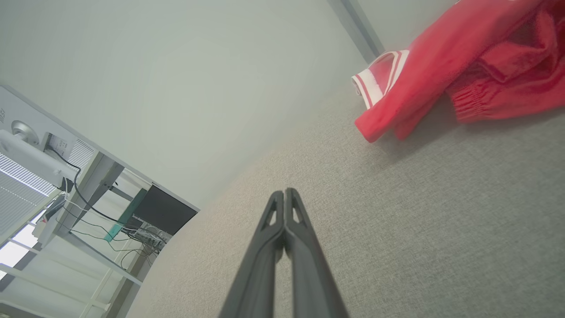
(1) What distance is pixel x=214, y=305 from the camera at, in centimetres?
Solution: 30.0cm
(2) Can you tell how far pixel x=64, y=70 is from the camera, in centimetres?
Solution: 68.8cm
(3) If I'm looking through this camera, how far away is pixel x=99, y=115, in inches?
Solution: 31.3in
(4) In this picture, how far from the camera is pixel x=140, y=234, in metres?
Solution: 1.496m
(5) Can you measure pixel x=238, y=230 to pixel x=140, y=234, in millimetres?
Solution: 1480mm
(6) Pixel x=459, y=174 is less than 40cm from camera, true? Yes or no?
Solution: yes
